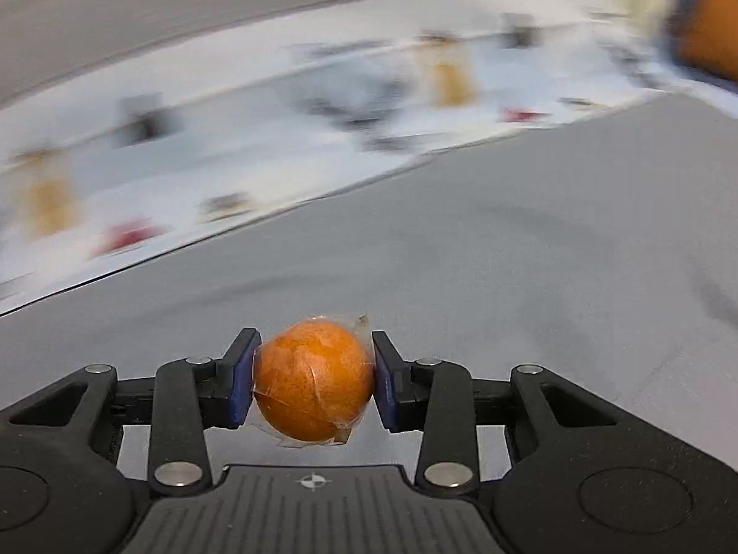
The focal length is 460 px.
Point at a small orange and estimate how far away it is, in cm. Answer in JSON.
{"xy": [314, 372], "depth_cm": 11.0}
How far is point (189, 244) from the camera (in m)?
0.522
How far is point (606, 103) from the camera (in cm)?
66.0
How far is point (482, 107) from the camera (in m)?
0.675
